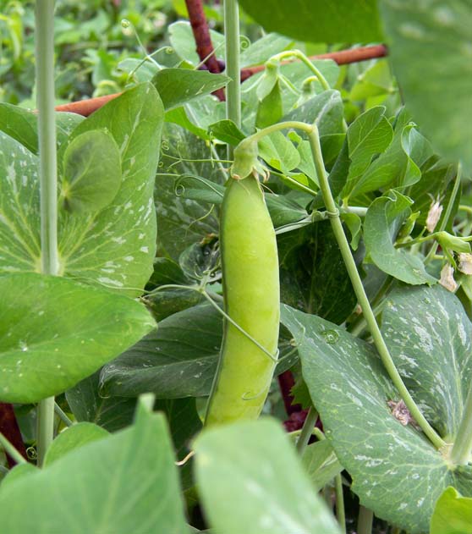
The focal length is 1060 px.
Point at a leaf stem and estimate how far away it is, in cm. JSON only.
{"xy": [350, 266], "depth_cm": 32.4}
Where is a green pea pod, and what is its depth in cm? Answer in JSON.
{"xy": [246, 304], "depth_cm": 29.4}
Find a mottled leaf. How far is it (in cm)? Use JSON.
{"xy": [385, 235], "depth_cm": 34.7}
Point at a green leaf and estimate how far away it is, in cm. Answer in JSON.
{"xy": [132, 207], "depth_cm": 30.7}
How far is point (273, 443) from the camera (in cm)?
19.7
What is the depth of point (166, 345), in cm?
35.3
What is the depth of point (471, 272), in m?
0.363
